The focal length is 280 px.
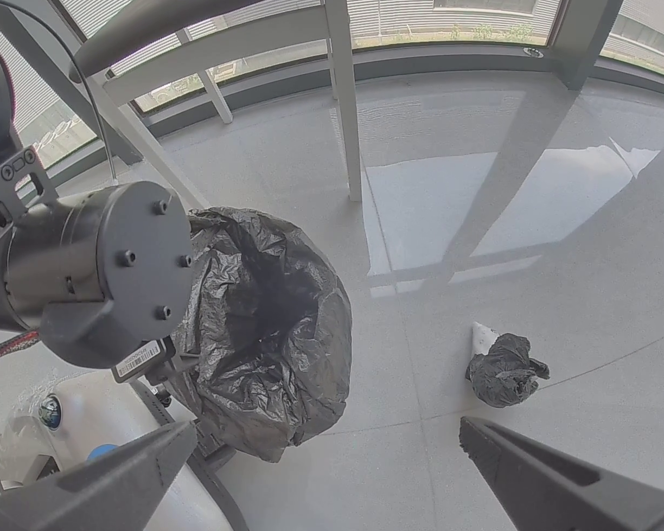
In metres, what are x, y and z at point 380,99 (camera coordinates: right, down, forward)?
(0.136, -0.467, 0.728)

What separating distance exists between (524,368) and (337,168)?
0.549 meters

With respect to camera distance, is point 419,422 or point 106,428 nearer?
point 106,428

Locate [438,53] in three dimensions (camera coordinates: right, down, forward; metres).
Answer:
(0.316, -0.629, 0.697)

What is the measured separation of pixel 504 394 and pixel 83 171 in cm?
135.7

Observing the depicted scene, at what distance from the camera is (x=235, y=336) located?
0.305 m

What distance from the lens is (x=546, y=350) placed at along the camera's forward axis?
442 millimetres

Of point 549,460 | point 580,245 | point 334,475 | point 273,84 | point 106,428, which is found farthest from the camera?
point 273,84

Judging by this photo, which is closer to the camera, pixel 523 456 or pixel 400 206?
pixel 523 456

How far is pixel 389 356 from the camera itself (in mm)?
481

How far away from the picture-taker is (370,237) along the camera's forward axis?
0.572m

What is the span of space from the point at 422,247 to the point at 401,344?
0.198 metres

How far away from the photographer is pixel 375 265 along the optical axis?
0.549 meters

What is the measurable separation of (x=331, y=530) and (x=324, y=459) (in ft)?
0.455

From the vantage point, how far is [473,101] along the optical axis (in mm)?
693

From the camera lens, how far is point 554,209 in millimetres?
546

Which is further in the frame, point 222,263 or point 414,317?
point 414,317

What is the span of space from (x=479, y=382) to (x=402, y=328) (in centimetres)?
17.6

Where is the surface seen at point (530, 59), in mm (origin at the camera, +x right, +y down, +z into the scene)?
(640, -673, 677)

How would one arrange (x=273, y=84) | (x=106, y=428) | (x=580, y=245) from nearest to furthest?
1. (x=106, y=428)
2. (x=580, y=245)
3. (x=273, y=84)

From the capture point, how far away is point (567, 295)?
472 mm

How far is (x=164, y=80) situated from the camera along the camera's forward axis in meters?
0.298

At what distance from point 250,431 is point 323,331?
121mm
